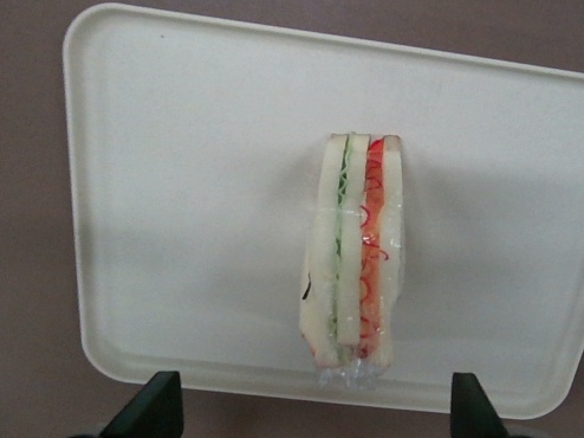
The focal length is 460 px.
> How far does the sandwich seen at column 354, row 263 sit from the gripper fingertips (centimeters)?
My estimate: 8.9 cm.
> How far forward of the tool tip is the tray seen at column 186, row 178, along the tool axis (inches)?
Around 6.3 in forward.
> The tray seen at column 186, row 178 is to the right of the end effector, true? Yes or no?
No
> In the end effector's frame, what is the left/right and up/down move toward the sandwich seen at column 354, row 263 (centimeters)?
Go 1.2 cm right and 2.1 cm up.
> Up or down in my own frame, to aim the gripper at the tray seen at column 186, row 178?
Go up.
